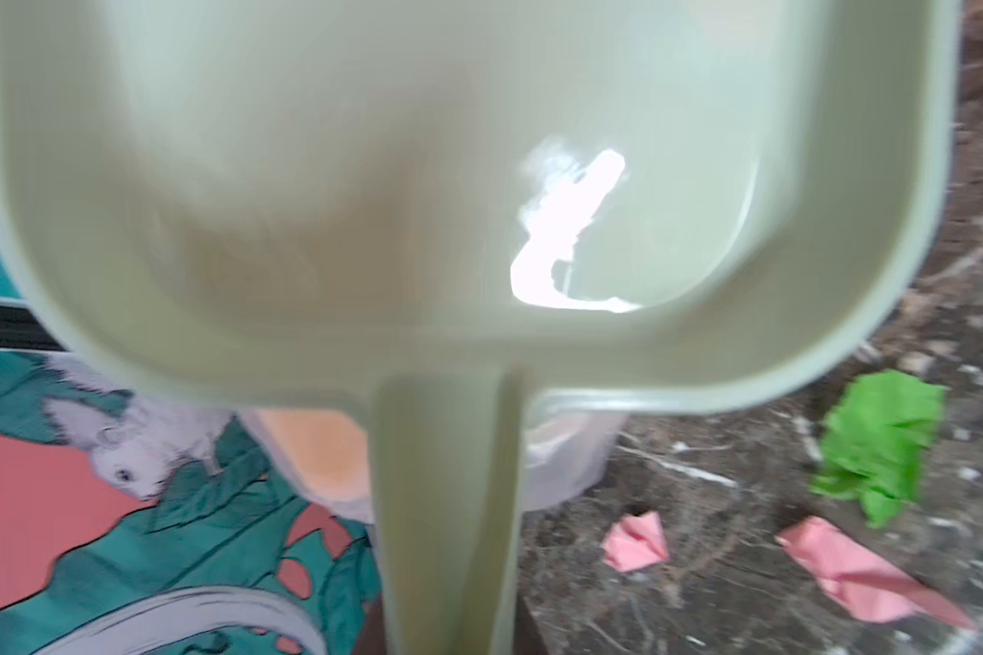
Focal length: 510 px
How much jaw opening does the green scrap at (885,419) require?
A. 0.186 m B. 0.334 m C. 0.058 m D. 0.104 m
C. 0.058 m
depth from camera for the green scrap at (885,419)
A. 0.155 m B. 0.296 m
B. 0.296 m
